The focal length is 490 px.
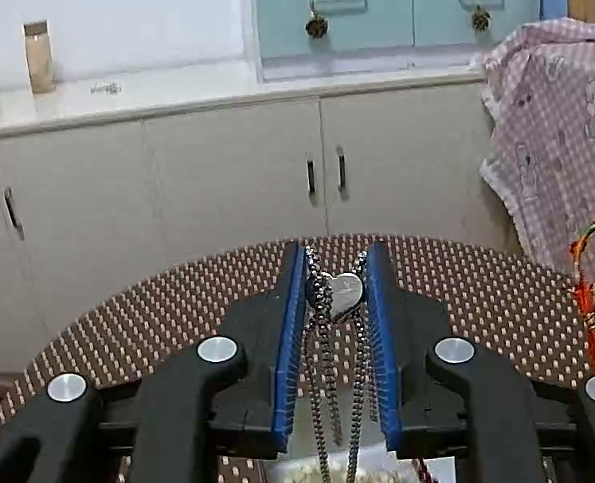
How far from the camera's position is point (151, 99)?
3.276ft

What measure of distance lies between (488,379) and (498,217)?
125.7cm

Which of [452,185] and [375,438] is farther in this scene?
[452,185]

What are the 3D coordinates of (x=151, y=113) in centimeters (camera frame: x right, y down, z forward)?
(-29.8, -24.9, 94.1)

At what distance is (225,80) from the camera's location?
1094mm

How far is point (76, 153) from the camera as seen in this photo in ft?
3.112

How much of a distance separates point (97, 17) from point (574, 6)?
1.303 meters

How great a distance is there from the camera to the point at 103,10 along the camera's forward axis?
1211 mm

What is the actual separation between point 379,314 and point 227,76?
1134 mm

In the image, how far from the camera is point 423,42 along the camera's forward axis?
41.82 inches

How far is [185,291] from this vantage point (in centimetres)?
49.8

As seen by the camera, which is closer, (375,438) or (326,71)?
(375,438)

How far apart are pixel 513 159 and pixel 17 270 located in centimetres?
121.7

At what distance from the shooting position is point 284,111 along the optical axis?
98.6 cm

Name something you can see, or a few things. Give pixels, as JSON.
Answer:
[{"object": "silver chain necklace", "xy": [333, 359]}]

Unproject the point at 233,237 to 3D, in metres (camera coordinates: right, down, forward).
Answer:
(-0.142, -0.007, 1.100)

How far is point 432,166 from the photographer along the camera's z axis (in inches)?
43.64

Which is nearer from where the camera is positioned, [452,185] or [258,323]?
[258,323]
